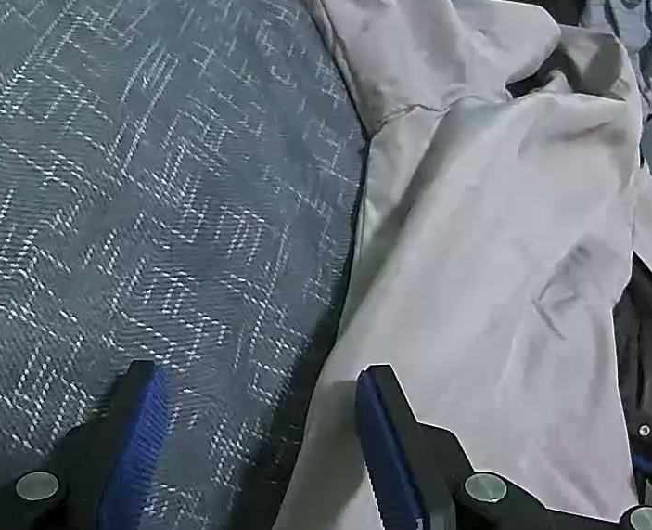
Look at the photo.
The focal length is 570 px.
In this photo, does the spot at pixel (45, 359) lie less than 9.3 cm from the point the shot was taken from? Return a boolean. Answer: False
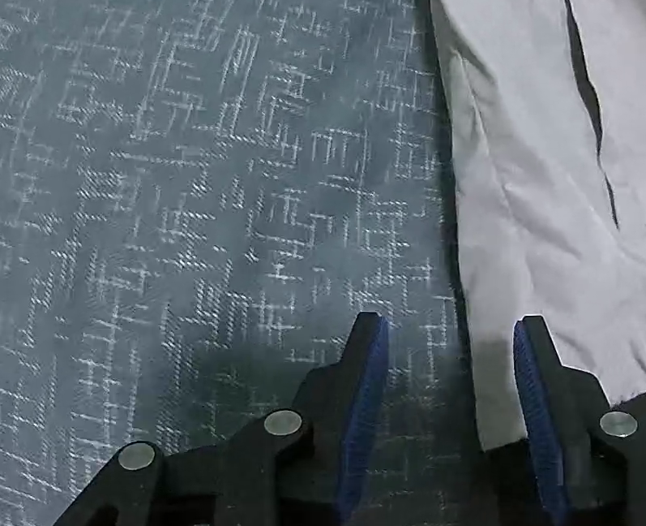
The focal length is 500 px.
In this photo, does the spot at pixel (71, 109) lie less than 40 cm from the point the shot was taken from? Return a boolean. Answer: True
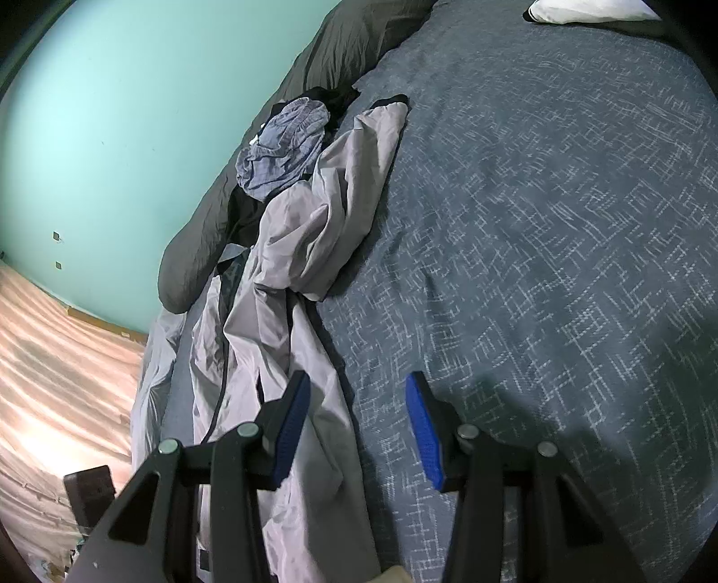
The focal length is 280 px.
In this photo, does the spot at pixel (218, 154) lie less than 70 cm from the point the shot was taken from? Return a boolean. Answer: False
